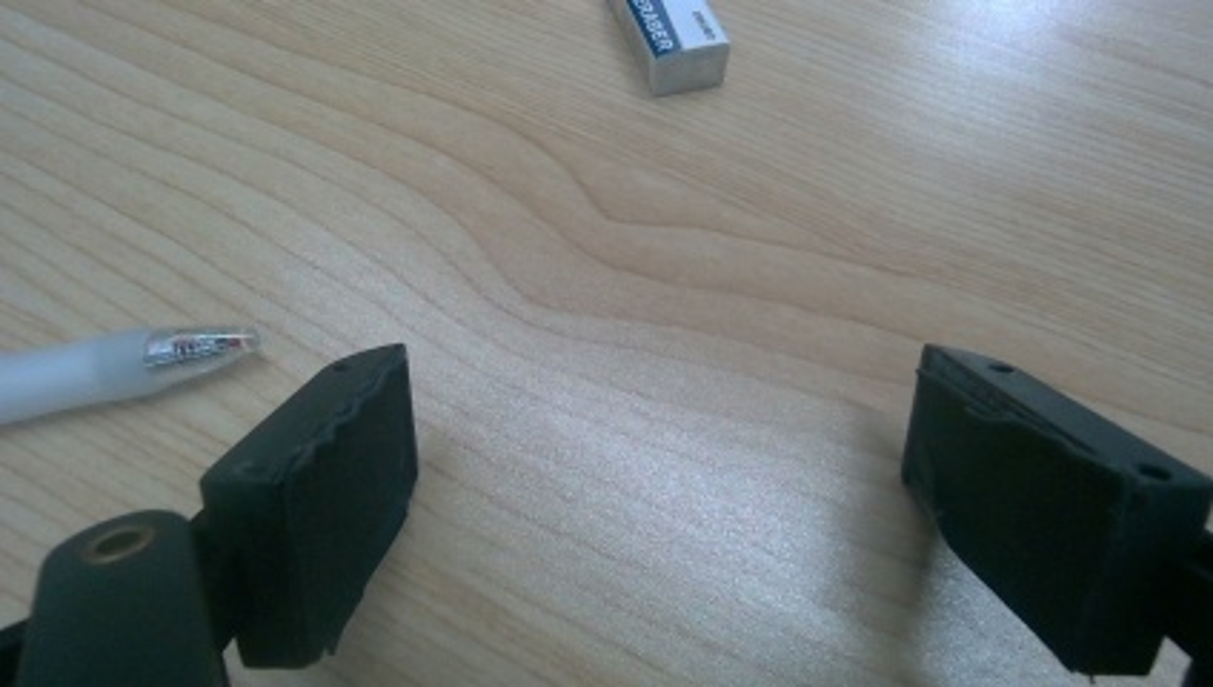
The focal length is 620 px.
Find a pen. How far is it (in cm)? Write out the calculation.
Position in the image: (118, 364)
Edge pixels: (121, 334), (133, 396)
Span in the image = sqrt((133 - 121)^2 + (396 - 334)^2) = 63 px
True span: about 1.1 cm
Depth = focal length * true span / span in the image = 620 * 1.1 / 63 = 10.8 cm
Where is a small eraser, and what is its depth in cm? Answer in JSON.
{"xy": [659, 35], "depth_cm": 14.0}
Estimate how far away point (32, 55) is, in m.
0.154
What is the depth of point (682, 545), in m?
0.098
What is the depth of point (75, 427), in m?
0.107
